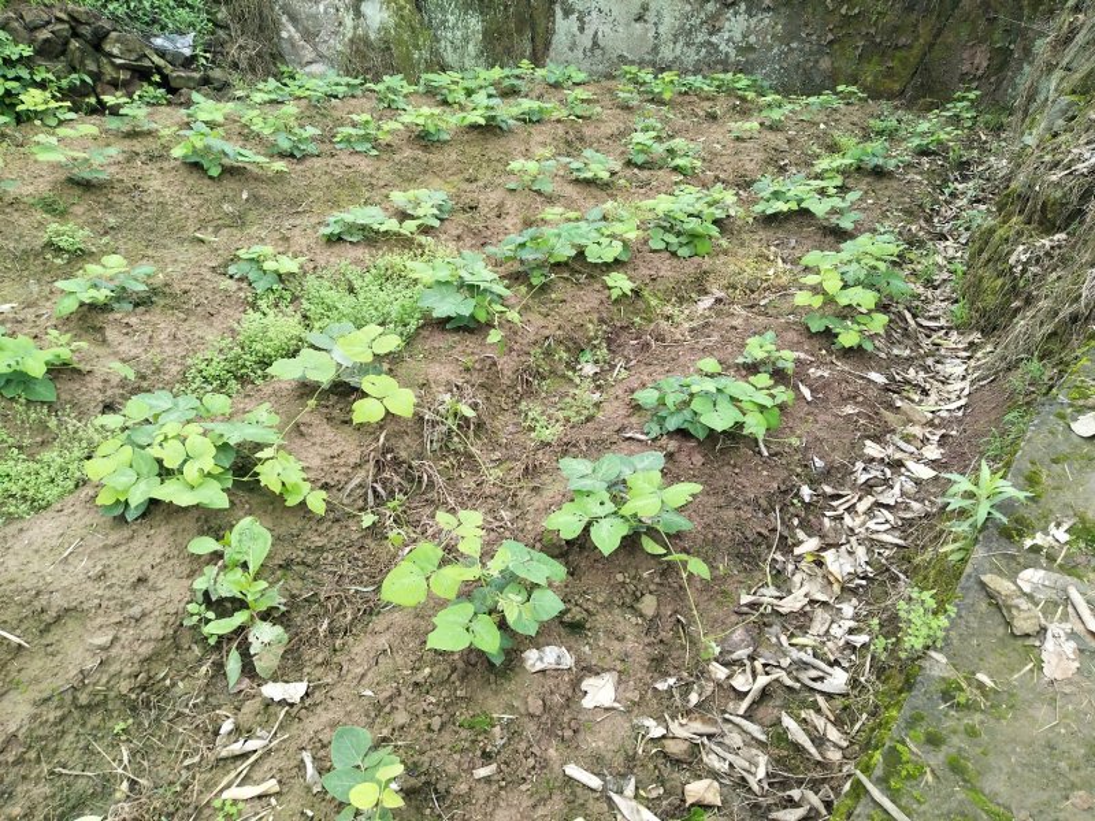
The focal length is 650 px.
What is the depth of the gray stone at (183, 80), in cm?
690.6
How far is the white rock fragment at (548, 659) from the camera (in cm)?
230.1
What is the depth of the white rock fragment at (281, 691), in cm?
225.2
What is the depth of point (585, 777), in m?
2.041
